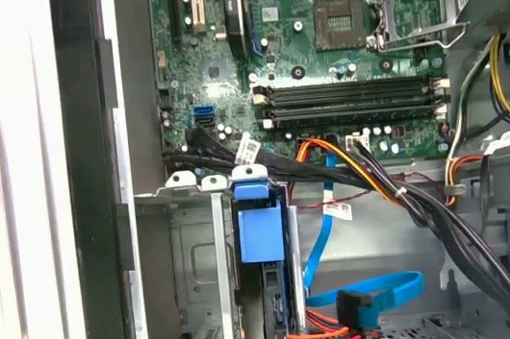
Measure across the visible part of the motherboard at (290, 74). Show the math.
Actual size ~ 24.5 cm
Edge pixels: (157, 74), (445, 74)
Apparent size = 445 - 157 = 288 px
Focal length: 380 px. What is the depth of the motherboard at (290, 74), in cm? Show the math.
Depth = focal length * actual size / apparent size = 380 * 24.5 / 288 = 32.3 cm
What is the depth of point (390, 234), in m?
0.347
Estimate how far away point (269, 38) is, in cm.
32.3
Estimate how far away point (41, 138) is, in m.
0.348
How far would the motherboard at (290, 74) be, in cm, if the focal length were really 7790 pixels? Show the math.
Depth = focal length * actual size / apparent size = 7790 * 24.5 / 288 = 662.7 cm
